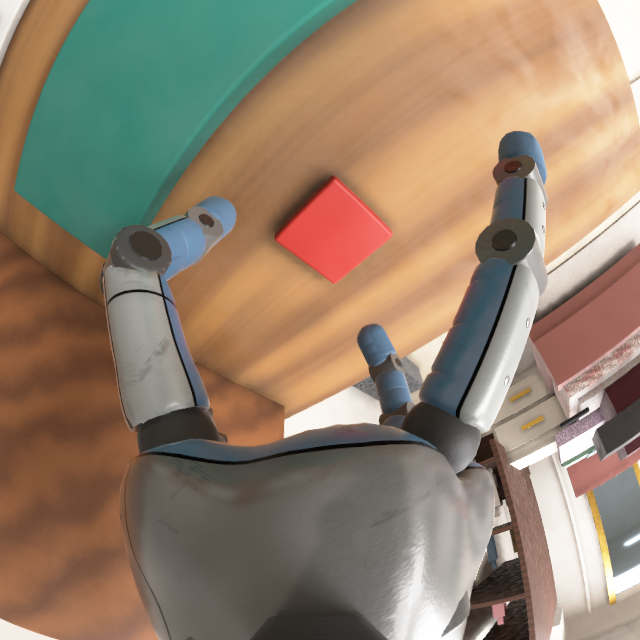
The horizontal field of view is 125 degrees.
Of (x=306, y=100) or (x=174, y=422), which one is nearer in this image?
(x=174, y=422)

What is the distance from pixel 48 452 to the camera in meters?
0.099

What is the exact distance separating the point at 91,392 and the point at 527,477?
2951 mm

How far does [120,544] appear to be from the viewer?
0.330 feet

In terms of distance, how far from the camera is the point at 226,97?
0.217ft

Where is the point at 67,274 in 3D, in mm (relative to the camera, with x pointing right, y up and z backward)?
(-179, 32, -152)

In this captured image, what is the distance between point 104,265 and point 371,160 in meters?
0.117

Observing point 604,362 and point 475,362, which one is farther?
point 604,362

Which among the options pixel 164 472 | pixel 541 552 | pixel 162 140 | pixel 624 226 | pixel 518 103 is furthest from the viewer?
pixel 541 552

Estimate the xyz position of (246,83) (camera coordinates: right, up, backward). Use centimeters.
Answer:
(-2.3, 7.4, -6.9)

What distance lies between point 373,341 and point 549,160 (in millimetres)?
147

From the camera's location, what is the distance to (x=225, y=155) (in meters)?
0.116

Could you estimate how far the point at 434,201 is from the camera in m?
0.136

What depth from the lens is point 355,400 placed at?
1466 mm

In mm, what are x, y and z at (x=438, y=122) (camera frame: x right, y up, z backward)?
(55, 92, -107)

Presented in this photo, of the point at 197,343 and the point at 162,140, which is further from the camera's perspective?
the point at 197,343

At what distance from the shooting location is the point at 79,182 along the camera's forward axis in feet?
0.246

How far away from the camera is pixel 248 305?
0.181 meters

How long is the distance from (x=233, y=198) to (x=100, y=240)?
67mm

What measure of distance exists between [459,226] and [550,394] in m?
1.976

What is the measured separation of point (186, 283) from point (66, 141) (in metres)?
0.112

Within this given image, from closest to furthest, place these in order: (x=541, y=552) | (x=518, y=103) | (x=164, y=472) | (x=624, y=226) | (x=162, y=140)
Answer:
(x=164, y=472) → (x=162, y=140) → (x=518, y=103) → (x=624, y=226) → (x=541, y=552)

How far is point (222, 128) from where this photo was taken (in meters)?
0.107
